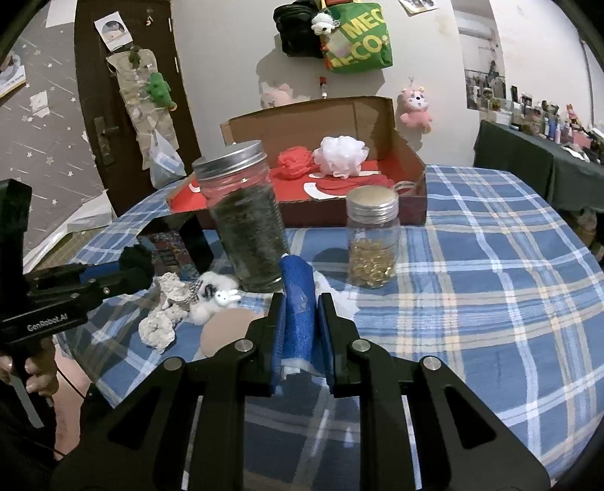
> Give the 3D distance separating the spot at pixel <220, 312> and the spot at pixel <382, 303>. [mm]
approximately 134 millimeters
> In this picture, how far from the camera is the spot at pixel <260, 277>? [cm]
approximately 19.7 centimeters
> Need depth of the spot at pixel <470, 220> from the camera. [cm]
approximately 23.6 centimeters
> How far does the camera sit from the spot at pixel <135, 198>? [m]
approximately 1.000 meters
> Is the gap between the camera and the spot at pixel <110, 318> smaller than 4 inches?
no
